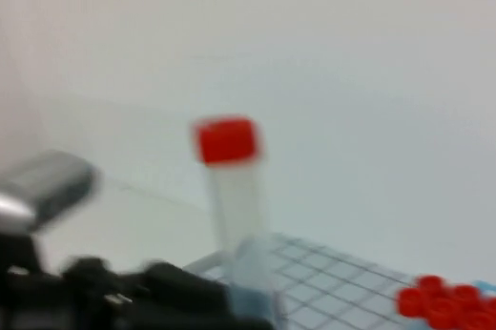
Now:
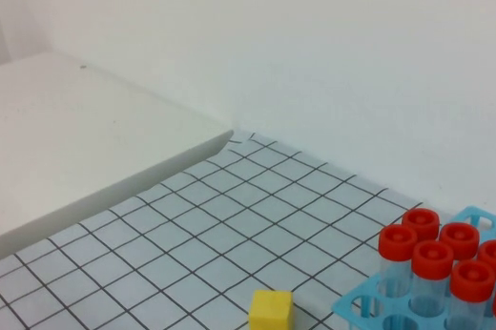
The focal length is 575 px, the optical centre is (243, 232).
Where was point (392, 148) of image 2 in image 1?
[405, 238]
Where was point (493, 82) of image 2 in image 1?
[486, 176]
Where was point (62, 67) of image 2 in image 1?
[109, 186]
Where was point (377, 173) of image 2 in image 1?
[393, 261]
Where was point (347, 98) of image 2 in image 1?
[363, 198]
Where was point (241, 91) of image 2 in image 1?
[269, 197]
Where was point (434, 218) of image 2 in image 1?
[441, 282]
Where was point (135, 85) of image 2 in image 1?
[174, 199]
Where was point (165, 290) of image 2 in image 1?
out of view
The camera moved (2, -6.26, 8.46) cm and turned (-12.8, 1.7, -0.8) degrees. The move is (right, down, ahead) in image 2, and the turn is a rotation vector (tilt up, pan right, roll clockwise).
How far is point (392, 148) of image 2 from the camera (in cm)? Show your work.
Match in image 1: (405, 238)
Lens distortion: small
Without the rotation = (405, 238) rotated by (12.8, -1.7, 0.8) degrees = (391, 110)
Shift in y = 110 - 148 = -38 px
Pixels from centre = 110 - 232 = -122 px
Depth = (focal length × move down - pixels from centre × move ahead) / shift = (575 × (-6.26) - (-122) × 8.46) / (-38) = (-3599.5 - (-1032.12)) / (-38) = -2567.38 / (-38) = 67.6 cm
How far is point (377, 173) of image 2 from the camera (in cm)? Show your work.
Match in image 1: (393, 261)
Lens distortion: small
Without the rotation = (393, 261) rotated by (12.8, -1.7, 0.8) degrees = (377, 134)
Shift in y = 134 - 173 = -39 px
Pixels from centre = 134 - 232 = -98 px
Depth = (focal length × move down - pixels from centre × move ahead) / shift = (575 × (-6.26) - (-98) × 8.46) / (-39) = (-3599.5 - (-829.08)) / (-39) = -2770.42 / (-39) = 71.0 cm
